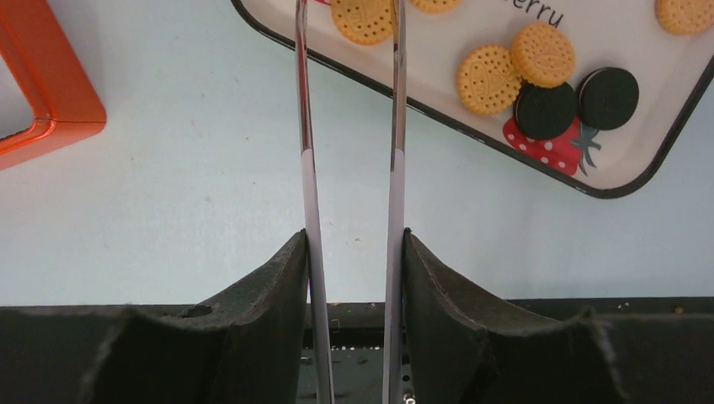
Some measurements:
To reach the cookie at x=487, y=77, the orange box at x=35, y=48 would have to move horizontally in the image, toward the right.
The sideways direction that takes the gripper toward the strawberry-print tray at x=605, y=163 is right.
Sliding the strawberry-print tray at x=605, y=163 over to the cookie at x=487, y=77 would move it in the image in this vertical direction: up.
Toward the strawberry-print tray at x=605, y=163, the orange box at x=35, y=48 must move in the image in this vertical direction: down.
